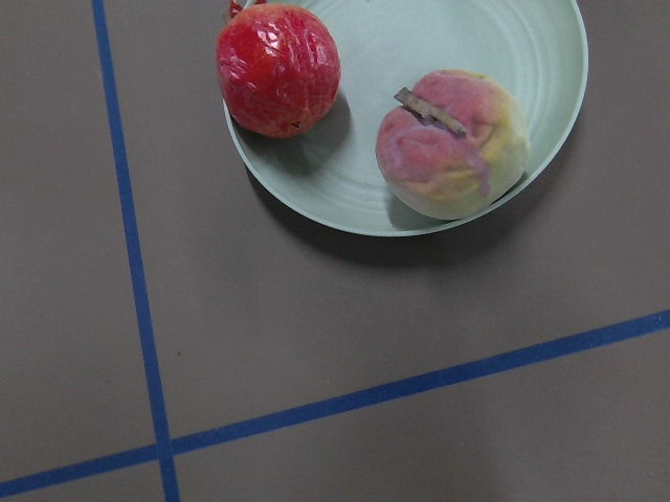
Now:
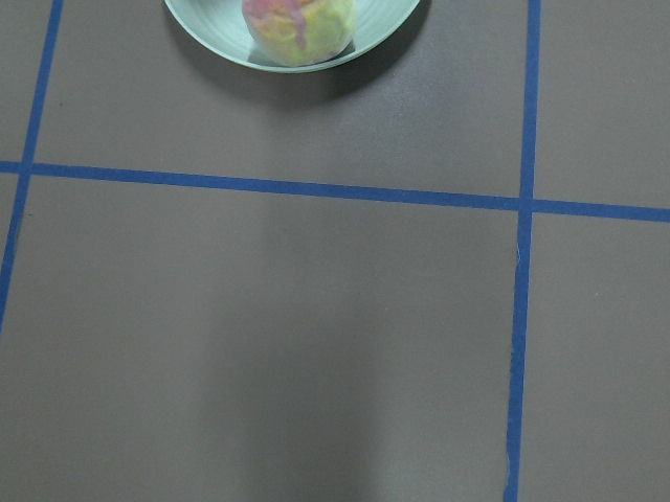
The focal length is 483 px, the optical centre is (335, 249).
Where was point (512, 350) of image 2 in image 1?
out of view
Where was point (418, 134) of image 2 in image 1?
[641, 235]
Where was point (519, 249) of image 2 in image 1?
out of view
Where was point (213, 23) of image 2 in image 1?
[326, 193]
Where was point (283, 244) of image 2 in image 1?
[531, 440]
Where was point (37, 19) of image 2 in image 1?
[113, 260]
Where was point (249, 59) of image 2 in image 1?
[394, 223]
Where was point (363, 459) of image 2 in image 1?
out of view
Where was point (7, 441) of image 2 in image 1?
out of view
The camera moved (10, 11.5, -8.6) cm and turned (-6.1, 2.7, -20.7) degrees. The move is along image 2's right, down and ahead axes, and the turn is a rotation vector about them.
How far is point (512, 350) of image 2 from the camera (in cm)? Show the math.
Same point in image 1: out of view, so can't triangulate
Depth ≈ 35.7 cm
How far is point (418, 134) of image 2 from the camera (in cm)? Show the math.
Same point in image 1: (641, 235)
Lens distortion: small
Without the rotation = (641, 235) rotated by (6.1, -2.7, 20.7) degrees = (604, 288)
Shift in x = 604 − 418 = 186 px
Pixels from centre = 604 − 335 = 269 px
Depth = (focal length × move right − pixels from centre × move ahead) / shift = (483 × 10 − 269 × (-8.6)) / 186 = (4830 − (-2313.4)) / 186 = 7143.4 / 186 = 38.4 cm
